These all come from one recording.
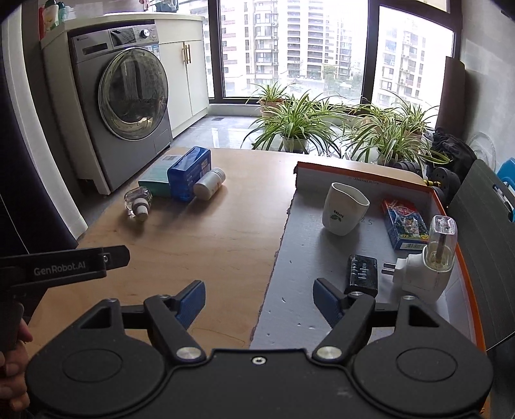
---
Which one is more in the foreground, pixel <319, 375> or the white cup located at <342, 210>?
Pixel <319, 375>
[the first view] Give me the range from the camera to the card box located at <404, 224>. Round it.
29 cm
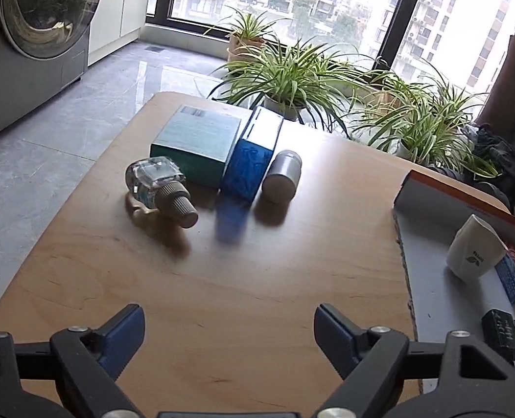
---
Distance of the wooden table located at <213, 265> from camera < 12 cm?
Nope
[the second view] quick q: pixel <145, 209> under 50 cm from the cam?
Yep
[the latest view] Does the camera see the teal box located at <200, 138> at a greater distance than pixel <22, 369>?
Yep
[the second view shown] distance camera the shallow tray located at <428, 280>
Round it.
32 cm
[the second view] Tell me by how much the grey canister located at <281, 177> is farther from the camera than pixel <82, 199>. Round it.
4 cm
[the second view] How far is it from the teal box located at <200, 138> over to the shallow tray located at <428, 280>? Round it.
26 cm
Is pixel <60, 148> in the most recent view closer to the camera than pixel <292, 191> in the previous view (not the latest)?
Nope
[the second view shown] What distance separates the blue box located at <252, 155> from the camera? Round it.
31 cm
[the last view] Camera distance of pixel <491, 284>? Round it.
34 cm
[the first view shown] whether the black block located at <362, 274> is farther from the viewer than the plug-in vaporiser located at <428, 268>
Yep
